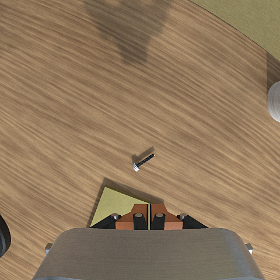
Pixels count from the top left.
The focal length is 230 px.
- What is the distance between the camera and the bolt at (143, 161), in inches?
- 9.8 inches
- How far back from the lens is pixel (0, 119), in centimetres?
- 25.0 centimetres
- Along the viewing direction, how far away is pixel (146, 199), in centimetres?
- 26.3 centimetres
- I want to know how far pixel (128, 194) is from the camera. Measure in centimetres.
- 26.0 centimetres
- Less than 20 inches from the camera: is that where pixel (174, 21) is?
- yes
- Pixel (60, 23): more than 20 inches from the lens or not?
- no
